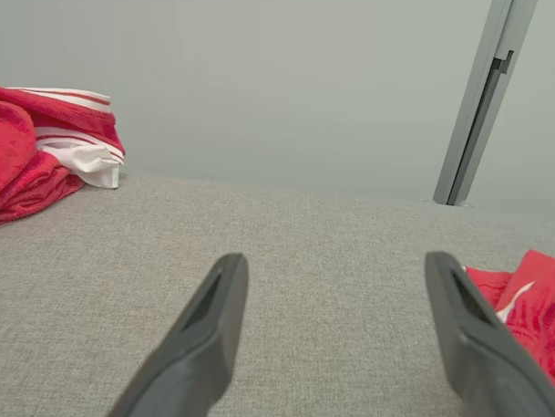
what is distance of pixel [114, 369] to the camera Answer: 0.231 metres
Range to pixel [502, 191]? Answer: 0.733 metres
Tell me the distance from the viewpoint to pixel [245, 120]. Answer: 0.678 metres
